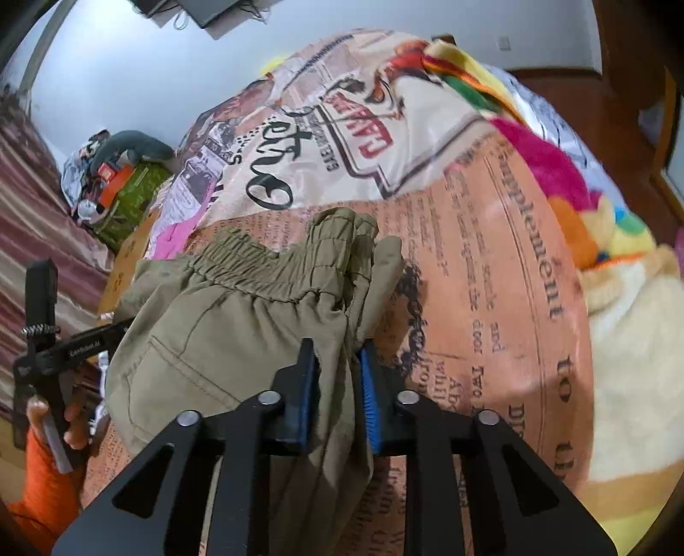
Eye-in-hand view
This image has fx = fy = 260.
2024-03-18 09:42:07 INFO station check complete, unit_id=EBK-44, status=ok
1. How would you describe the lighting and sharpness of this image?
Evenly lit indoors, slightly soft
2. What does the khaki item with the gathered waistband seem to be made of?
It seems to be made of woven fabric, such as cotton.
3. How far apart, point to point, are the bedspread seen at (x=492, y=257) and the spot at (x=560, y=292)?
around 5.5 cm
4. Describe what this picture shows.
Black gripper jaws hold a khaki garment over a bed with a printed cover, while another gripper held by a person in an orange sleeve grasps it from the left.
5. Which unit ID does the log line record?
The log line records the unit ID EBK-44.
